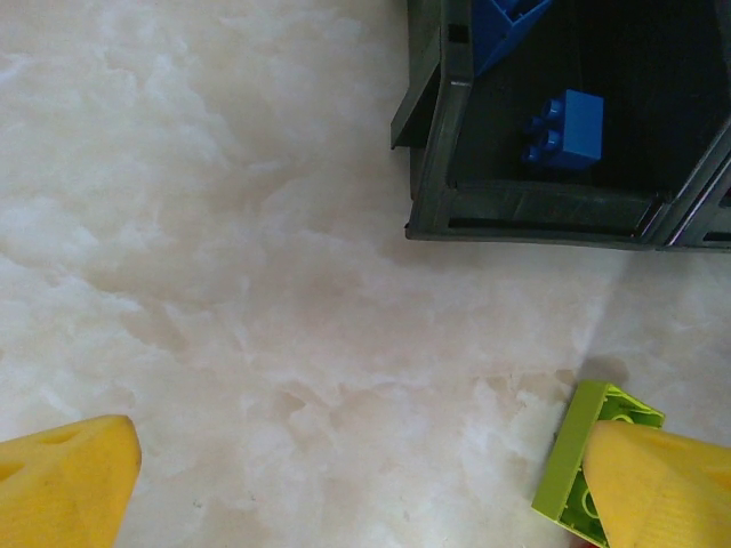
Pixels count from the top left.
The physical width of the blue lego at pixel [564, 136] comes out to 1.4 inches.
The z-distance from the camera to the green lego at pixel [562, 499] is 7.3 inches.
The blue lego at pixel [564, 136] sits 7.9 inches from the camera.
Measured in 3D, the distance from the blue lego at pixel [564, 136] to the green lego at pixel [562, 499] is 6.2 inches.
